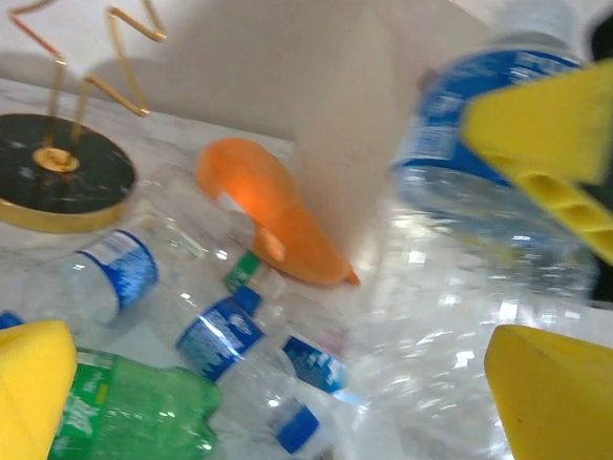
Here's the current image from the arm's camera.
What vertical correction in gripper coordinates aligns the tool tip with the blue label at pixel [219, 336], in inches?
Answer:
Down 5.6 in
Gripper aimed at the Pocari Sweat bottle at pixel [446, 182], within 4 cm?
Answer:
No
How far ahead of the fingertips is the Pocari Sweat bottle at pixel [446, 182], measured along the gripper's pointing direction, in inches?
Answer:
About 2.1 in
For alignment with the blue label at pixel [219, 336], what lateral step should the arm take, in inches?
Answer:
Left 1.7 in
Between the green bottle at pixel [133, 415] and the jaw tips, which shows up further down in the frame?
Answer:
The green bottle at pixel [133, 415]
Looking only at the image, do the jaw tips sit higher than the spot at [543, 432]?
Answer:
Yes
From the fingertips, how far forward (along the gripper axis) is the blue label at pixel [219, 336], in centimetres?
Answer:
About 14.0 cm
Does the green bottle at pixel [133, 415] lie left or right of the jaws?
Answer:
Left
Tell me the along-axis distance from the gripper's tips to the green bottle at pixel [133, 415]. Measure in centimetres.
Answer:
About 6.9 cm
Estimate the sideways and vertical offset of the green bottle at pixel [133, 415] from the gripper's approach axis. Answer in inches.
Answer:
Left 3.1 in and down 5.1 in
